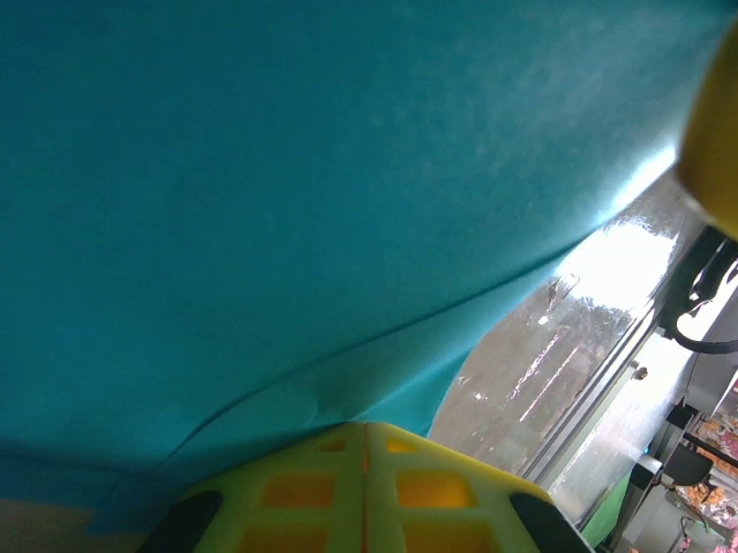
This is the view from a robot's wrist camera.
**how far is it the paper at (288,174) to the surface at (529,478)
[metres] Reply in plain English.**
The actual distance between the paper at (288,174) and the surface at (529,478) is close to 0.231 m.

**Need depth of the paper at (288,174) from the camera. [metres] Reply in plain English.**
The depth of the paper at (288,174) is 0.057 m.

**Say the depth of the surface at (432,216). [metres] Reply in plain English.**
Looking through the camera, the surface at (432,216) is about 0.079 m away.

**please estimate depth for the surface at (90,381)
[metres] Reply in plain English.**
The range from the camera to the surface at (90,381) is 0.052 m.

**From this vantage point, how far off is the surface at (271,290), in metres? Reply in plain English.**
The distance from the camera to the surface at (271,290) is 0.064 m.

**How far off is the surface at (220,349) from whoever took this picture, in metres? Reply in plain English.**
The distance between the camera and the surface at (220,349) comes out to 0.063 m.

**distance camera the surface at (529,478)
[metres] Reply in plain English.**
The distance between the camera and the surface at (529,478) comes out to 0.232 m.

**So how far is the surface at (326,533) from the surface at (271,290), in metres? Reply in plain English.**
A string stretched from the surface at (326,533) to the surface at (271,290) would measure 0.032 m.

